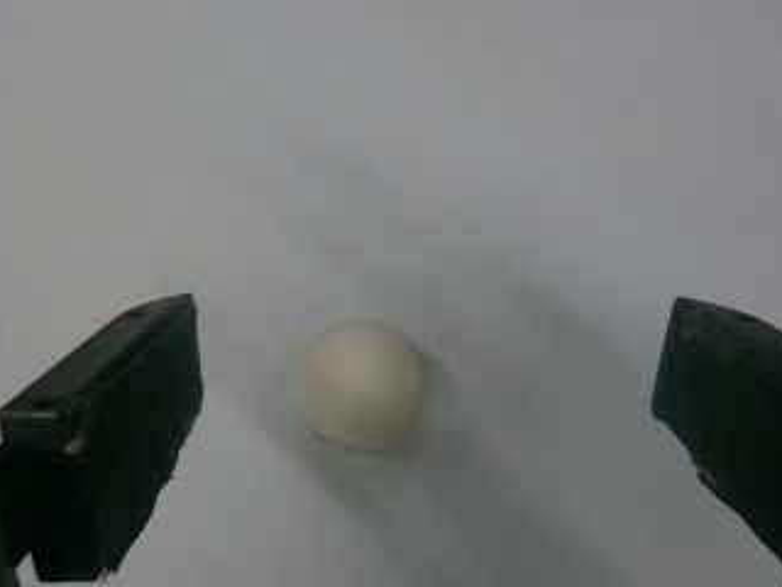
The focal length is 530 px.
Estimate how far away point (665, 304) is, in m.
0.196
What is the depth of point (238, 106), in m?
0.238
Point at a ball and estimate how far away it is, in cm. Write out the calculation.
Pixel: (360, 382)
Edges: (296, 387), (426, 387)
Apparent size = 426 - 296 = 130 px
Actual size: about 4.0 cm
Depth = focal length * actual size / apparent size = 530 * 4.0 / 130 = 16.3 cm
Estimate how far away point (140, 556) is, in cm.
16.9
